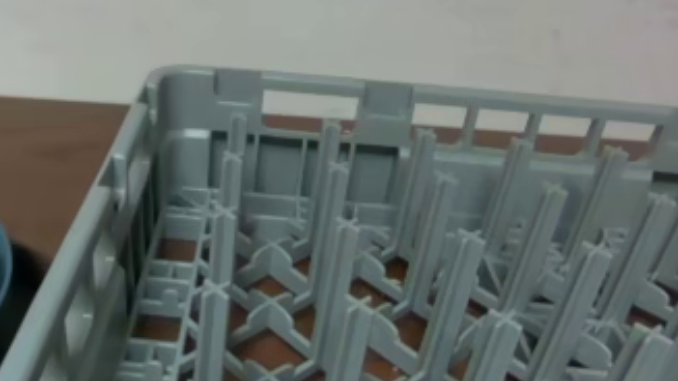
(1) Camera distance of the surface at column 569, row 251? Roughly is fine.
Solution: I'd say 425 millimetres.
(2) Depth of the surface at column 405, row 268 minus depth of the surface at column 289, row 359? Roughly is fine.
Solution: The gap is 92 millimetres.
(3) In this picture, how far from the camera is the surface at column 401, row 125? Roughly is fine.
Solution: 423 millimetres, roughly.
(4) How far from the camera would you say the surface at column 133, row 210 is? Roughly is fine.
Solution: 319 millimetres.
